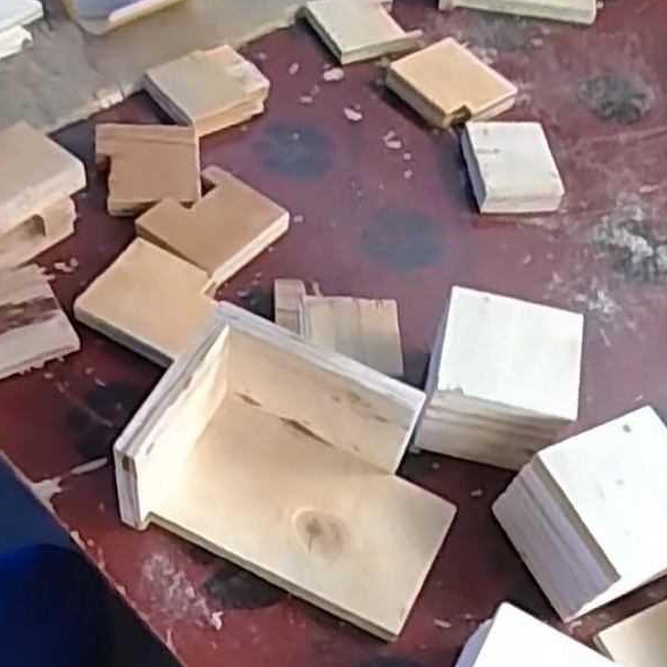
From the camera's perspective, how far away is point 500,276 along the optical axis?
736 millimetres

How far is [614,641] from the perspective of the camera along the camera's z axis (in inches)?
21.78

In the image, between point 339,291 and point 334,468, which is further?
point 339,291

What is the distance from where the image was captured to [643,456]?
55.4 centimetres

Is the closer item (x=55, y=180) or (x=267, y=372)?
(x=267, y=372)

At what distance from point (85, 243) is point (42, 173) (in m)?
0.067

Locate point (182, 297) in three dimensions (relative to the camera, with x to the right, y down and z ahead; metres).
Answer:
(-0.109, -0.023, 0.653)

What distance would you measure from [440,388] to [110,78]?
0.430 metres

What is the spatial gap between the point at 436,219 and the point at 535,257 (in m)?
0.086

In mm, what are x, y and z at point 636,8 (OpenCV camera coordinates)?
(307, -324, 1003)

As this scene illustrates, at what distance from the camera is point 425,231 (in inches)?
29.76

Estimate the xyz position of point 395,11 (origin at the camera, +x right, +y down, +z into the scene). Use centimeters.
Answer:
(5.7, -30.1, 92.8)

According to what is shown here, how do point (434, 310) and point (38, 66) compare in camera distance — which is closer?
point (434, 310)

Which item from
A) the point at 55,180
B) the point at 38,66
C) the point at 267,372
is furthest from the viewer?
the point at 38,66

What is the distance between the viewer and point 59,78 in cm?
81.4

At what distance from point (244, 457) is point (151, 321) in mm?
122

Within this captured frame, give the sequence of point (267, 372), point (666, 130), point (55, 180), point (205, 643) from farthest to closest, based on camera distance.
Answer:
1. point (666, 130)
2. point (55, 180)
3. point (267, 372)
4. point (205, 643)

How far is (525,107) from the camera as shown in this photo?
2.834 ft

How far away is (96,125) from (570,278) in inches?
15.85

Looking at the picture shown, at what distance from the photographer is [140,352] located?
25.25 inches

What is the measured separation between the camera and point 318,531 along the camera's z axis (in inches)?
22.09

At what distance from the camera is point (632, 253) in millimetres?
773

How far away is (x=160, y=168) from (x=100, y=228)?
6.9 cm
